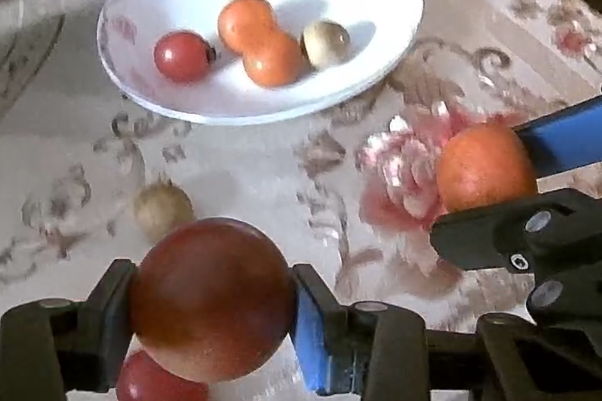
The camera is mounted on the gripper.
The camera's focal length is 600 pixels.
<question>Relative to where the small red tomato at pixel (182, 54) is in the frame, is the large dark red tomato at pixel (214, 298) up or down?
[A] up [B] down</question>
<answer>B</answer>
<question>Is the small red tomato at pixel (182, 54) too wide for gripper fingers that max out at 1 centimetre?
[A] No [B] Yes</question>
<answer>B</answer>
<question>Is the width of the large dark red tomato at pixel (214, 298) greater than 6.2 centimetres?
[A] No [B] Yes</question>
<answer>A</answer>
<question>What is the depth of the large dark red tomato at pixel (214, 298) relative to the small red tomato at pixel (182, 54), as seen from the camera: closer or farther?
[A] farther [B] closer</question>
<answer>B</answer>
